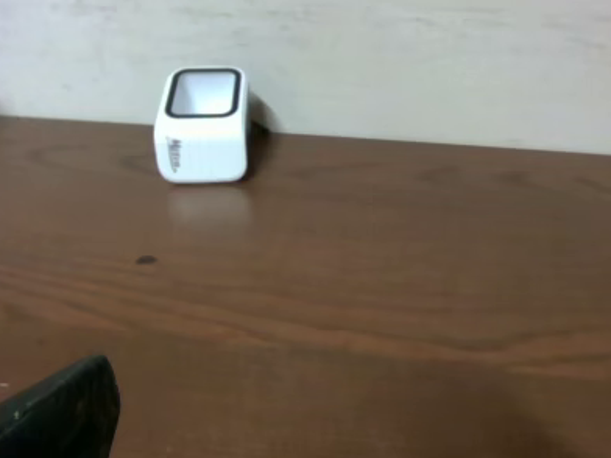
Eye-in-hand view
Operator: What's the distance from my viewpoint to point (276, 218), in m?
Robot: Roughly 0.457 metres
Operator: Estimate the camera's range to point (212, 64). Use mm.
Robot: Roughly 599 millimetres
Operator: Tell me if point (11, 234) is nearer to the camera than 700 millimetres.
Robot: Yes
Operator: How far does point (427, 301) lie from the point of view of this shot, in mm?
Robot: Roughly 356 millimetres
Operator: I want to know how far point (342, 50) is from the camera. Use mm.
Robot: Roughly 554 millimetres
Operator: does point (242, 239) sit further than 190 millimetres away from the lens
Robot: Yes
